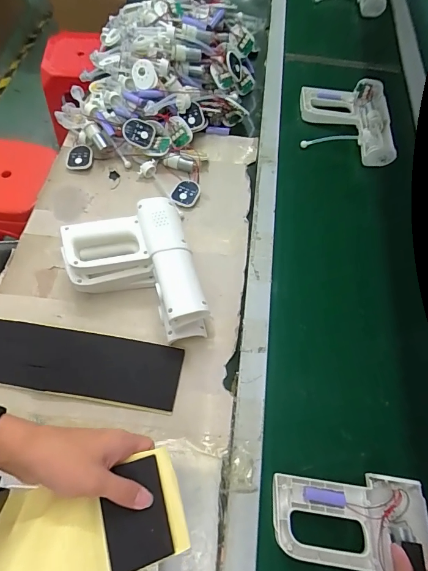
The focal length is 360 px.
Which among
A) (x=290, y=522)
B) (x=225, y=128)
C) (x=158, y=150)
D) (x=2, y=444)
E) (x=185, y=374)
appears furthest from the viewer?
(x=225, y=128)

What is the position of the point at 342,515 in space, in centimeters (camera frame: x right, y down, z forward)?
(15.8, 28.2, 43.9)

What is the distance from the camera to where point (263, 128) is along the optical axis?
77.2cm

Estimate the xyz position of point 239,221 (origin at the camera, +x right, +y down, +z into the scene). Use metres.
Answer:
(0.047, -0.116, 0.654)

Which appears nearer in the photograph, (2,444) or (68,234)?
(2,444)

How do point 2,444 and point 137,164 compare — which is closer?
point 2,444

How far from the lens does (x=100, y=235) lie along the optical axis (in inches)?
21.81

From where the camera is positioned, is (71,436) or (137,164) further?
(137,164)

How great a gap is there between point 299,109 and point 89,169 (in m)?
0.47

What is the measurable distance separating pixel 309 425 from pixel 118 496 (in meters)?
0.30

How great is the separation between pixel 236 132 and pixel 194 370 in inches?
20.82

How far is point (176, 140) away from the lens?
72.3 centimetres

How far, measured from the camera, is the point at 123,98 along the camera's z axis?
73.2 cm

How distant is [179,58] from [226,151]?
8.22 inches

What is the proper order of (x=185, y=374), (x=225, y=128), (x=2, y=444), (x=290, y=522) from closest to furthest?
(x=2, y=444) < (x=290, y=522) < (x=185, y=374) < (x=225, y=128)

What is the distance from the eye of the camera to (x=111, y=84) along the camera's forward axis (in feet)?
2.61

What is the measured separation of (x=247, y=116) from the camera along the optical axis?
2.499ft

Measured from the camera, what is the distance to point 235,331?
559mm

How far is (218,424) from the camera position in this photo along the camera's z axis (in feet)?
1.65

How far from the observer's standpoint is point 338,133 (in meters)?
0.77

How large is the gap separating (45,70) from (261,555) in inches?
66.56

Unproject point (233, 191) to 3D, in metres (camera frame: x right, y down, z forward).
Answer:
(0.038, -0.181, 0.693)

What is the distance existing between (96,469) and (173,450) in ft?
0.57
